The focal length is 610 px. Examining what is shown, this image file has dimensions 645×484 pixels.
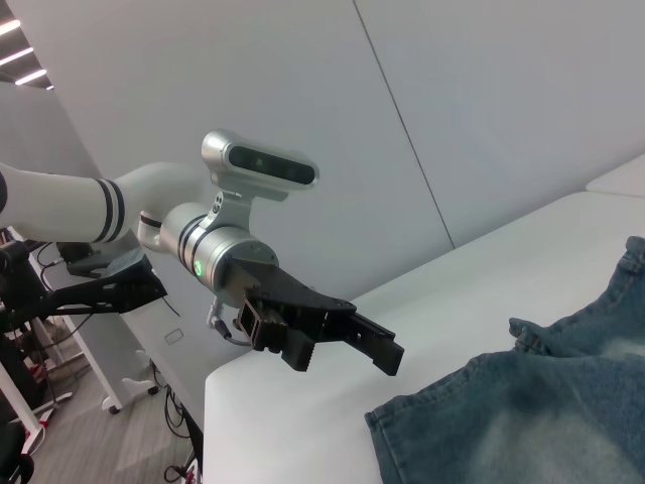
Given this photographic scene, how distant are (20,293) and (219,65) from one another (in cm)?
107.5

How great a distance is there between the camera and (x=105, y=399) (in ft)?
10.31

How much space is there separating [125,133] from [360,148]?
308 mm

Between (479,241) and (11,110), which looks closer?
(479,241)

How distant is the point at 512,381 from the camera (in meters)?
0.45

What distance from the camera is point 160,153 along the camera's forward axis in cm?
79.5

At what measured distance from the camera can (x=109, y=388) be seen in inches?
115.43

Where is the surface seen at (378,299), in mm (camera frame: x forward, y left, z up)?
(814, -66, -76)

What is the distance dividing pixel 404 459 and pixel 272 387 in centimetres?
26.9

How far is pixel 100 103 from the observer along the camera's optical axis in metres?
0.77

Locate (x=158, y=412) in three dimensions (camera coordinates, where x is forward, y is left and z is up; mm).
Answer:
(2647, 735, -731)

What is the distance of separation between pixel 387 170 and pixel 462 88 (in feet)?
0.50

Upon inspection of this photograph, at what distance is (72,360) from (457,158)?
3.78 m

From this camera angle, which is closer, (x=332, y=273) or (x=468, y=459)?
(x=468, y=459)

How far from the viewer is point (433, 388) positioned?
0.50 meters

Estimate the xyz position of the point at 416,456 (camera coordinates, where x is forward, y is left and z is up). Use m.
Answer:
(0.448, -0.064, -0.156)

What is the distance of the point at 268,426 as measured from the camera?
61.0 cm

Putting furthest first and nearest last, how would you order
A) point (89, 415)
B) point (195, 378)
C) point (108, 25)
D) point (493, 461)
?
point (89, 415) → point (195, 378) → point (108, 25) → point (493, 461)

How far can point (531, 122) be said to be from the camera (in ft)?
2.88

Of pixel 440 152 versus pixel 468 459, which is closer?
pixel 468 459

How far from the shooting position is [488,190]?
88.5cm

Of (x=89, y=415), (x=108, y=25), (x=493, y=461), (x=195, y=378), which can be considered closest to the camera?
(x=493, y=461)

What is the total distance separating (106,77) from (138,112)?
0.06 meters
